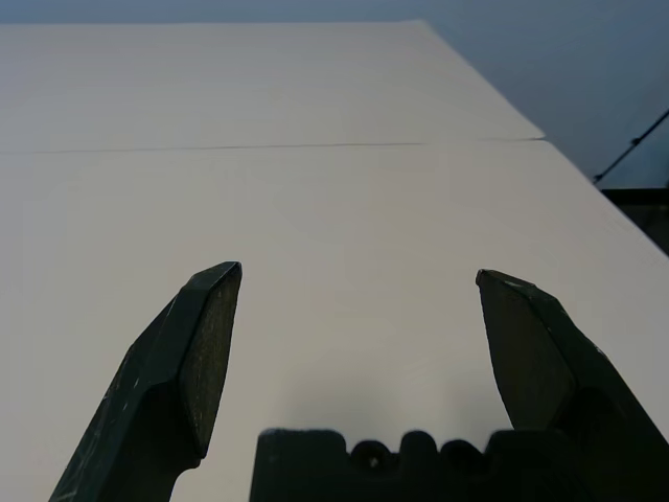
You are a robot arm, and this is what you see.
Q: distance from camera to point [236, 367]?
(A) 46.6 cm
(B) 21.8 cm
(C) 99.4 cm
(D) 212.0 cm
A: (B)
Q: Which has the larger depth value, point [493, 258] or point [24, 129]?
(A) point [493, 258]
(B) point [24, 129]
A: (B)
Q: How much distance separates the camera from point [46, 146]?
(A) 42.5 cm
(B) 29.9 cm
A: (A)
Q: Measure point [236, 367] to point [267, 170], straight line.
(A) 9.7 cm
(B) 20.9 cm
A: (B)
